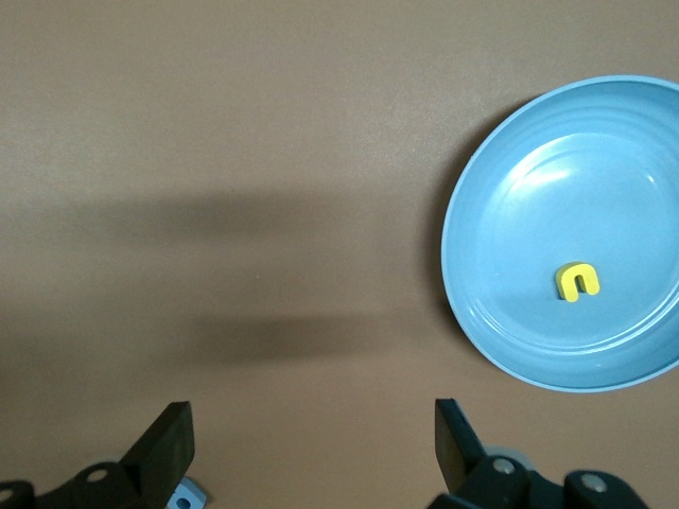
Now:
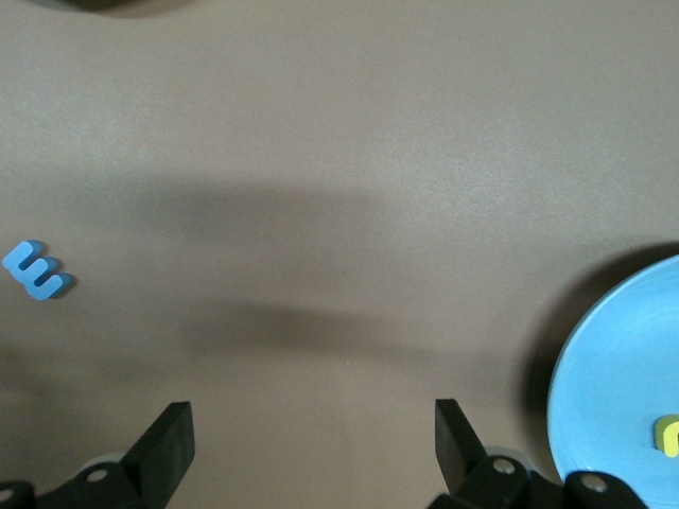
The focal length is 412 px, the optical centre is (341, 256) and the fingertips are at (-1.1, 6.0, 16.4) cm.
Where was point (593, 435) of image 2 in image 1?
[500, 298]
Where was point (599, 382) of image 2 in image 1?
[495, 246]
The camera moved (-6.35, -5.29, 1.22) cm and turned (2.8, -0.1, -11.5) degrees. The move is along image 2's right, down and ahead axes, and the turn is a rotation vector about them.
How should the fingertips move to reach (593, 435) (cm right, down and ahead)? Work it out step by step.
In image 1: (500, 298)
Lens distortion: small
With the camera's turn undone = (500, 298) rotated by (-2.8, 0.1, 11.5) degrees = (488, 350)
Disparity in x = 488 - 593 = -105 px
Pixels from centre = 488 - 341 = 147 px
Depth = (focal length * move right - pixels from centre * move ahead) / disparity = (412 * (-6.35) - 147 * 1.22) / (-105) = (-2616.2 - 179.34) / (-105) = -2795.54 / (-105) = 26.6 cm
Right of the camera: about 16.4 cm
Down from the camera: about 11.8 cm
Offset = (right, down, depth) - fingertips = (16.4, 11.8, 26.6) - (-1.1, 6.0, 16.4) = (17.5, 5.8, 10.2) cm
Is that point where the fingertips would close? no
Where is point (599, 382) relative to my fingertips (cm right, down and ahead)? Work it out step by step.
In image 1: (495, 246)
Lens distortion: small
With the camera's turn undone = (495, 246) rotated by (-2.8, 0.1, 11.5) degrees = (493, 297)
Disparity in x = 493 - 599 = -106 px
Pixels from centre = 493 - 341 = 152 px
Depth = (focal length * move right - pixels from centre * move ahead) / disparity = (412 * (-6.35) - 152 * 1.22) / (-106) = (-2616.2 - 185.44) / (-106) = -2801.64 / (-106) = 26.4 cm
Right of the camera: about 16.8 cm
Down from the camera: about 8.2 cm
Offset = (right, down, depth) - fingertips = (16.8, 8.2, 26.4) - (-1.1, 6.0, 16.4) = (17.9, 2.2, 10.0) cm
Is that point where the fingertips would close? no
